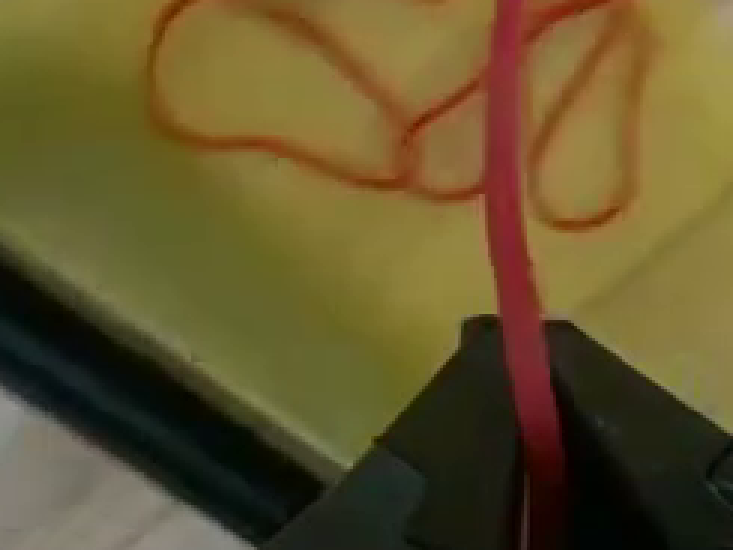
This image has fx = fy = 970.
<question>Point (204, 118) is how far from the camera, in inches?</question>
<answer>about 9.8 inches</answer>
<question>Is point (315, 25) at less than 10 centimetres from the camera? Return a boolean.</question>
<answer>false</answer>
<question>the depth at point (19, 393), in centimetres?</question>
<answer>about 27.0 centimetres</answer>
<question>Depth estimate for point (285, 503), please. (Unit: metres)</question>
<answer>about 0.295 metres</answer>
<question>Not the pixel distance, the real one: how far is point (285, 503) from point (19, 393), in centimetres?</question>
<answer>about 8.2 centimetres</answer>
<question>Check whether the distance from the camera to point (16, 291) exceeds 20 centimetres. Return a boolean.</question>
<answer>true</answer>
